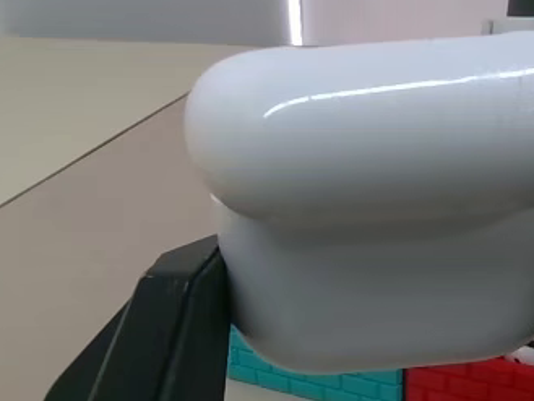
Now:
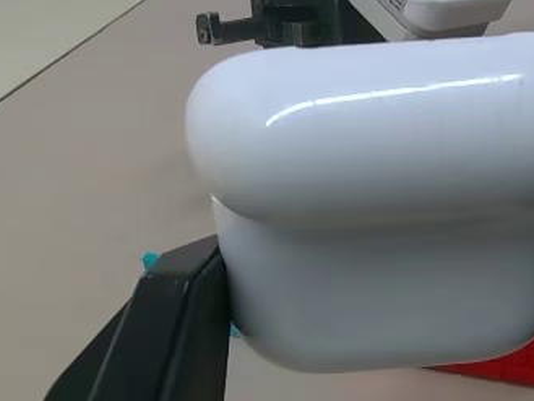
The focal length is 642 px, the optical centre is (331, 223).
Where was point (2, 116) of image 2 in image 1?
[85, 167]
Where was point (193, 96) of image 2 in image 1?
on the gripper
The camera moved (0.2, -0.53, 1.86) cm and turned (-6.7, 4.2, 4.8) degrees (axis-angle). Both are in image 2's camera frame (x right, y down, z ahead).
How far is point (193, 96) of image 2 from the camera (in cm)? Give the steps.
Match in image 1: it moves with the camera, so can't triangulate
Depth by eye ~ 7.6 cm
